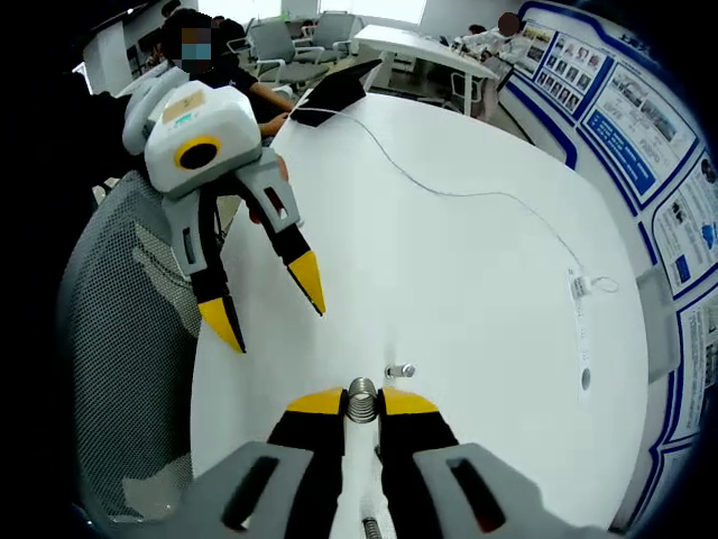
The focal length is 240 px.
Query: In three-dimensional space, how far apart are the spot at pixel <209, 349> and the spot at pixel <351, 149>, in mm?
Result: 376 mm.
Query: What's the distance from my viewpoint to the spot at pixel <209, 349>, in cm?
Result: 21.7 cm.
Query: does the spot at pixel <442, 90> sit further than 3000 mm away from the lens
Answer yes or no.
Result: No.
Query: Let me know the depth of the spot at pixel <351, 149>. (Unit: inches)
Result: 14.7 in.
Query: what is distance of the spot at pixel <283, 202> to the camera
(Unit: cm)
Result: 15.4 cm.
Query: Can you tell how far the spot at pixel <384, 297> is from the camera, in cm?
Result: 26.9 cm.
